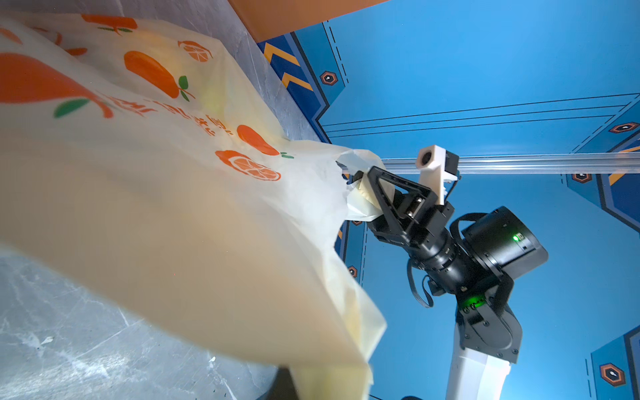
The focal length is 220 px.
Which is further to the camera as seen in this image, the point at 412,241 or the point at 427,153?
the point at 427,153

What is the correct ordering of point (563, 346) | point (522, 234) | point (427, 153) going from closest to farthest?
point (522, 234) → point (427, 153) → point (563, 346)

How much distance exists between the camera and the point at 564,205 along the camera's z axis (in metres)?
0.666

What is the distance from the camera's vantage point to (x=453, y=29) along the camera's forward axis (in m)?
0.398

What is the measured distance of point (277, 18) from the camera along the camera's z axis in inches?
17.30

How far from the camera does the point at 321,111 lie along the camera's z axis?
2.173 feet

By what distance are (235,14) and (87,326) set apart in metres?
0.492

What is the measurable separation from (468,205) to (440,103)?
0.390 m

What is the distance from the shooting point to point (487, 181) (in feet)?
2.501

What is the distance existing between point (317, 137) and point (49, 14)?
23.70 inches

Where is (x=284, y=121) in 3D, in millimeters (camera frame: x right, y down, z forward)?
(-75, -181, 573)

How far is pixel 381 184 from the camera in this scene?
0.288m

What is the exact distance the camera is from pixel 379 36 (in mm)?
433

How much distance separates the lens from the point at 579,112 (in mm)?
507

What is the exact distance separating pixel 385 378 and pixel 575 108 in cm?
85.6

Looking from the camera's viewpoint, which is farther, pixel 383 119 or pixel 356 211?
pixel 383 119

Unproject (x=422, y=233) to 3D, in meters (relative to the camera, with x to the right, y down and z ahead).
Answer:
(0.132, 0.042, 0.272)

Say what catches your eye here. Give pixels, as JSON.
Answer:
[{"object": "bag", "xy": [173, 207]}]
